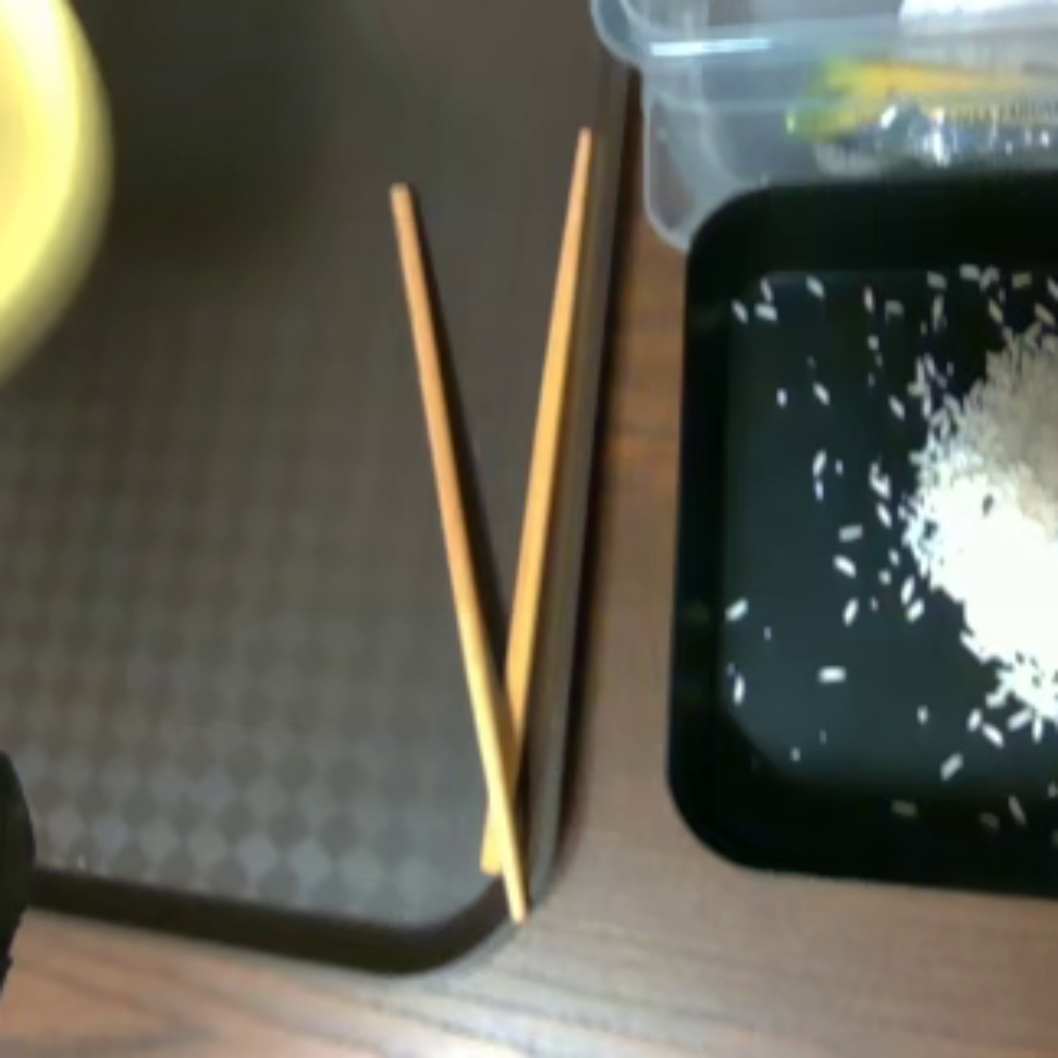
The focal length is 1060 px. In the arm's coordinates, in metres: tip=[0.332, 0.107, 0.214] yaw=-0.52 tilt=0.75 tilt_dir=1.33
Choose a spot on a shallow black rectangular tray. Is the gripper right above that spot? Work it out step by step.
Shallow black rectangular tray: at (801, 752)
Where the gripper would land: (730, 807)
Offset right in the image ≈ 0.020 m
Offset up in the image ≈ 0.015 m
Image right, in the arm's axes = (cos(yaw), sin(yaw)) = (cos(-0.52), sin(-0.52)) = (0.868, -0.497)
Image up, in the arm's axes = (-sin(yaw), cos(yaw)) = (0.497, 0.868)
Move = offset right × image right + offset up × image up = 0.020 × (0.868, -0.497) + 0.015 × (0.497, 0.868) = (0.025, 0.003) m
New position = tip + move = (0.332, 0.107) + (0.025, 0.003) = (0.357, 0.110) m
Distance to move = √(0.025² + 0.003²) = 0.025 m
Lined up (within 0.02 m)? 0.025 ≥ 0.02, so no
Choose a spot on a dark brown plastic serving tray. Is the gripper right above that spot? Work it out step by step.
Dark brown plastic serving tray: at (122, 589)
Where the gripper would land: (730, 807)
Offset right in the image ≈ -0.203 m
Offset up in the image ≈ 0.069 m
Image right, in the arm's axes = (cos(yaw), sin(yaw)) = (cos(-0.52), sin(-0.52)) = (0.868, -0.497)
Image up, in the arm's axes = (-sin(yaw), cos(yaw)) = (0.497, 0.868)
Move = offset right × image right + offset up × image up = -0.203 × (0.868, -0.497) + 0.069 × (0.497, 0.868) = (-0.142, 0.161) m
New position = tip + move = (0.332, 0.107) + (-0.142, 0.161) = (0.190, 0.268) m
Distance to move = √((-0.142)² + 0.161²) = 0.215 m
Lined up (within 0.02 m)? 0.215 ≥ 0.02, so no
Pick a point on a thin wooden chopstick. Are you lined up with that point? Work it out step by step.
Thin wooden chopstick: at (484, 687)
Where the gripper would land: (730, 807)
Offset right in the image ≈ -0.070 m
Offset up in the image ≈ 0.034 m
Image right, in the arm's axes = (cos(yaw), sin(yaw)) = (cos(-0.52), sin(-0.52)) = (0.868, -0.497)
Image up, in the arm's axes = (-sin(yaw), cos(yaw)) = (0.497, 0.868)
Move = offset right × image right + offset up × image up = -0.070 × (0.868, -0.497) + 0.034 × (0.497, 0.868) = (-0.044, 0.064) m
New position = tip + move = (0.332, 0.107) + (-0.044, 0.064) = (0.288, 0.171) m
Distance to move = √((-0.044)² + 0.064²) = 0.078 m
Lined up (within 0.02 m)? 0.078 ≥ 0.02, so no
